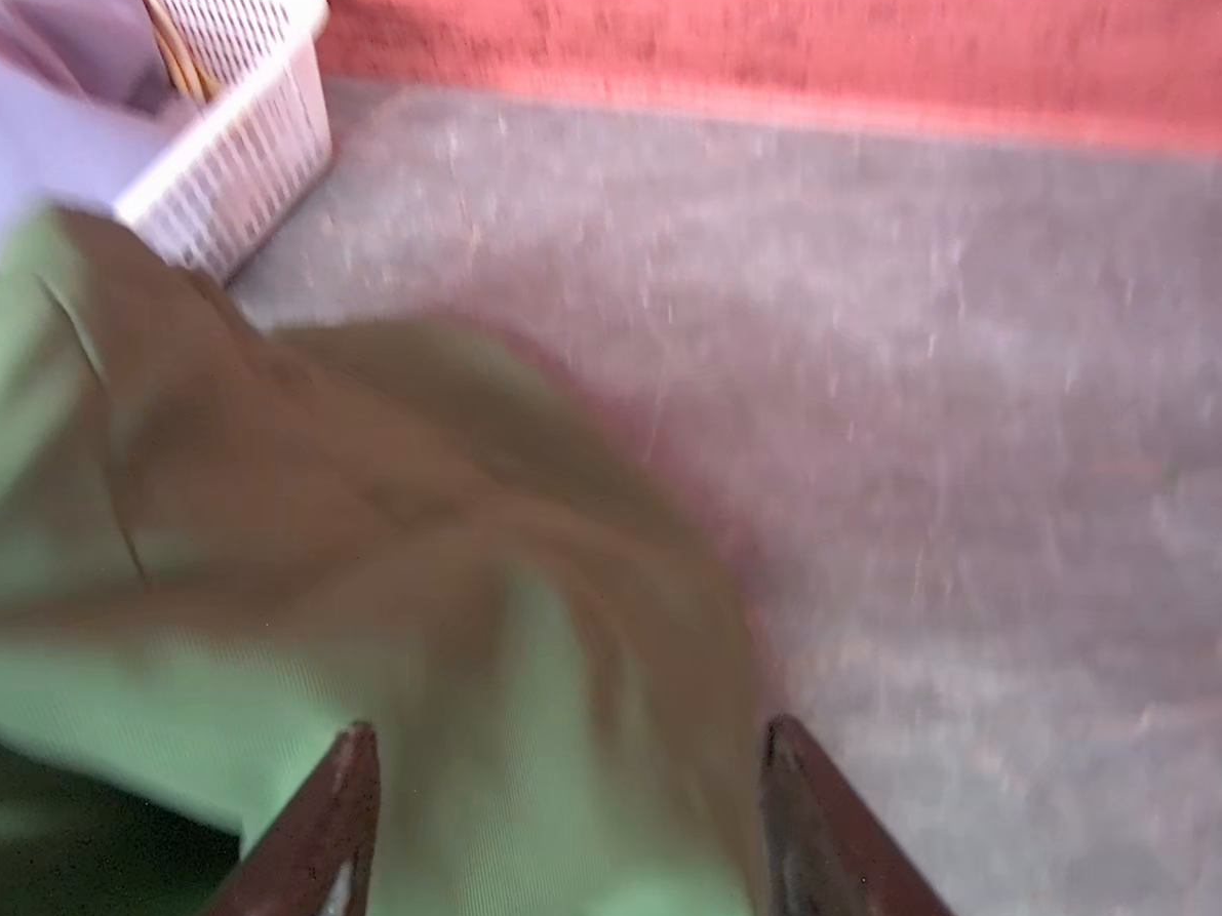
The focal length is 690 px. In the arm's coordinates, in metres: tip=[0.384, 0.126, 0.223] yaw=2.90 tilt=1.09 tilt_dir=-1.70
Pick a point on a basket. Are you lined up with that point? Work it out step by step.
Basket: at (238, 167)
Going straight down, the gripper lands at: (668, 851)
Error right in the image ≈ -0.228 m
Error up in the image ≈ 0.320 m
Image right, in the arm's axes = (cos(yaw), sin(yaw)) = (cos(2.90), sin(2.90)) = (-0.971, 0.239)
Image up, in the arm's axes = (-sin(yaw), cos(yaw)) = (-0.239, -0.971)
Move = error right × image right + error up × image up = -0.228 × (-0.971, 0.239) + 0.320 × (-0.239, -0.971) = (0.145, -0.365) m
Goal = tip + move = (0.384, 0.126) + (0.145, -0.365) = (0.529, -0.239) m
Distance to move = √(0.145² + (-0.365)²) = 0.393 m
Lined up (within 0.02 m)? 0.393 ≥ 0.02, so no
